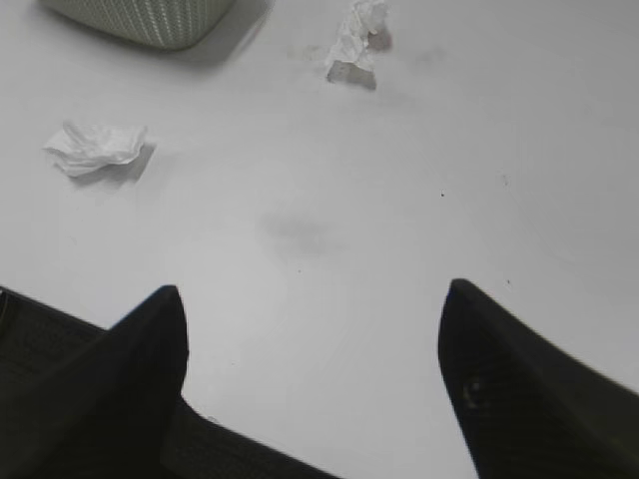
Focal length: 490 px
Query: Work out how far left or right the basket at (161,24) is from the claw. No need to be exact. Write numbers in words.
Result: left by one hundred twenty millimetres
Query: How far ahead along the tool axis is the basket at (161,24) from the TCP? No need to be exact. Write numbers in words.
Result: three hundred thirty-six millimetres
Query: What vertical correction in the tool frame aligns the tool tip with the basket at (161,24)? No need to be exact. Write numbers in words.
Result: up by fifty-three millimetres
